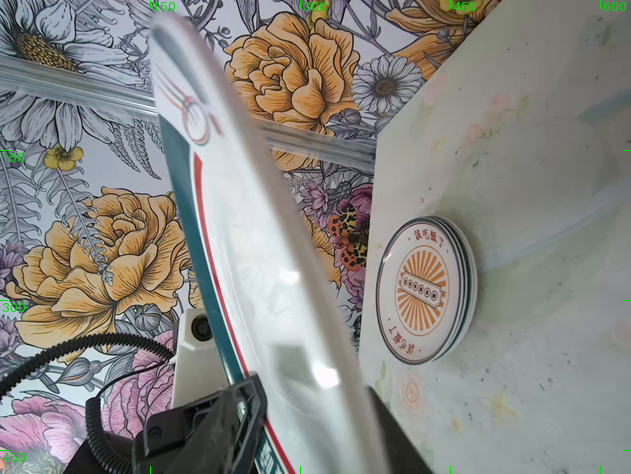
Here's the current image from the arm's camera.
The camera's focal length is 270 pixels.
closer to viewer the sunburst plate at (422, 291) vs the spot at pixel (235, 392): the spot at pixel (235, 392)
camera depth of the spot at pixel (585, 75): 0.248 metres
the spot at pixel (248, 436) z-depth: 0.121 metres
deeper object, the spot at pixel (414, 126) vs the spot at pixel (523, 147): the spot at pixel (414, 126)
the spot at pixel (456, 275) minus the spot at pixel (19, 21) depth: -0.129 metres
